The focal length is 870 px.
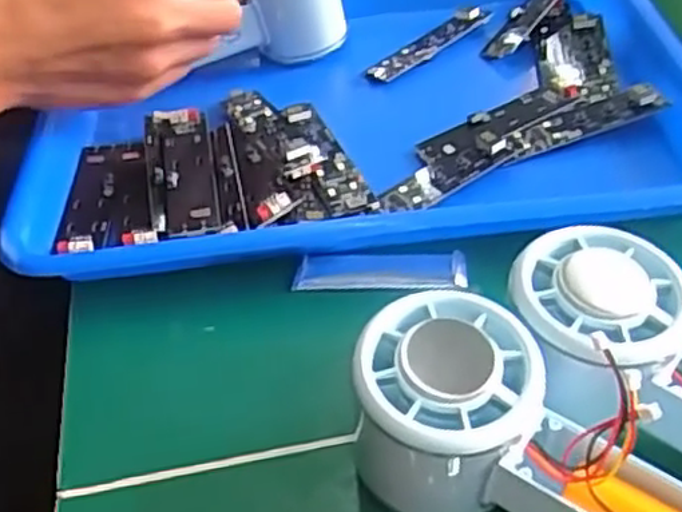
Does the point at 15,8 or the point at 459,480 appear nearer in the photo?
the point at 459,480

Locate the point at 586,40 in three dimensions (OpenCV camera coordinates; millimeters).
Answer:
(140, -123, 492)

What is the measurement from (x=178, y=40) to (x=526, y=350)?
24.2cm

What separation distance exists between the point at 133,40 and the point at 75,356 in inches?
5.77

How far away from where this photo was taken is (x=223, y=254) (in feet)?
1.221

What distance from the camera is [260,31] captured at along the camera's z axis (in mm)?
495

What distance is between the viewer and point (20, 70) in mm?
389

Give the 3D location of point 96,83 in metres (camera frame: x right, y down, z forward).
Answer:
(-0.117, -0.083, 0.413)

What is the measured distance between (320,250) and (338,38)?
0.563ft

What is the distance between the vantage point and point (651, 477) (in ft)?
0.845

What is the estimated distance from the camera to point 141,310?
1.243 ft

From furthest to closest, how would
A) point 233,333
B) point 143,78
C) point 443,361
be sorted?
point 143,78, point 233,333, point 443,361

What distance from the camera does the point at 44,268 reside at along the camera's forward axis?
364mm

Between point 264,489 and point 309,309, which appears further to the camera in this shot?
point 309,309

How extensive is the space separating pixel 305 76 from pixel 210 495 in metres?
0.273

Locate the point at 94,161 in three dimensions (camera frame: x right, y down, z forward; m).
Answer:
(-0.129, -0.050, 0.452)

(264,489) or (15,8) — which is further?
(15,8)

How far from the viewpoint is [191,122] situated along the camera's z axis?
0.450 meters

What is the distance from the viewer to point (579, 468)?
257 millimetres

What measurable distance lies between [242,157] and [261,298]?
0.291 ft

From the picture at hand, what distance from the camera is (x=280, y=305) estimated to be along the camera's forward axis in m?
0.375

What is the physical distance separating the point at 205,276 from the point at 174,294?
0.016 m

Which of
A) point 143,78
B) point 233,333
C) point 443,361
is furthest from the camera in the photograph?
point 143,78
